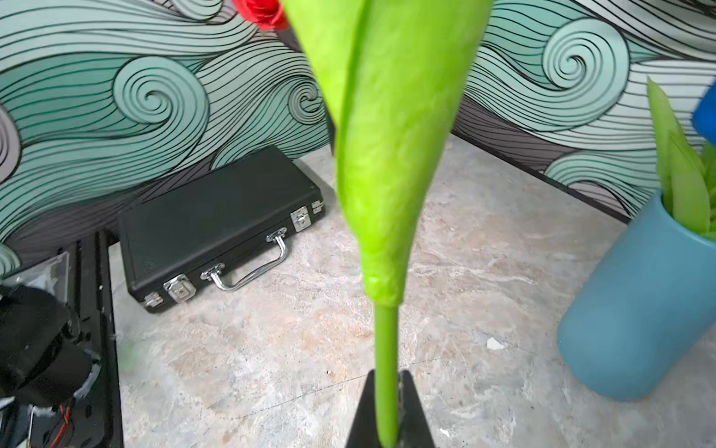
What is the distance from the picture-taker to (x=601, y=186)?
52.0 centimetres

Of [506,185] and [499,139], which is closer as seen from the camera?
[506,185]

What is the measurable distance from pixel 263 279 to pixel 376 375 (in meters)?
0.471

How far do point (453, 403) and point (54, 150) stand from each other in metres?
0.709

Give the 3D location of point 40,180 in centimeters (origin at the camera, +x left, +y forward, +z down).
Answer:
(53.0, 56.4, -7.0)

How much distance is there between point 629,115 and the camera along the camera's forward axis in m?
0.443

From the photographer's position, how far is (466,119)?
720 millimetres

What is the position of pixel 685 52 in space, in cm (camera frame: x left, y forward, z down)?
(-42.7, 36.2, -20.8)

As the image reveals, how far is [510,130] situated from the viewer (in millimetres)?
630

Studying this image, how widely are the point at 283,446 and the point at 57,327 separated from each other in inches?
11.02

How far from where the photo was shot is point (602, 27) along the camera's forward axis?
0.424 metres

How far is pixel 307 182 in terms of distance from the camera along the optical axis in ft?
1.824

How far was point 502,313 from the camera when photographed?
1.358 ft

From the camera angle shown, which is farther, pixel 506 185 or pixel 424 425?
pixel 506 185

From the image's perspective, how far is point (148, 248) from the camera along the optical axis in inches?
19.48

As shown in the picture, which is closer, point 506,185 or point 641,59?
point 641,59

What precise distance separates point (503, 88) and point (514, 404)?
1.749 feet

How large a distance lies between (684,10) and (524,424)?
506 millimetres

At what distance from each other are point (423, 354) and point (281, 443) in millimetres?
184

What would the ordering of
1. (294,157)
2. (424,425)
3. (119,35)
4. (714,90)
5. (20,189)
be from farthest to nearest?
(294,157) → (20,189) → (119,35) → (714,90) → (424,425)

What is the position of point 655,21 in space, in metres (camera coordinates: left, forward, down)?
(-0.397, 0.373, -0.252)

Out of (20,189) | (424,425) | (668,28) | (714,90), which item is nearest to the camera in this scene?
(424,425)

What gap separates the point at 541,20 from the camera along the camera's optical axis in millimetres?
489
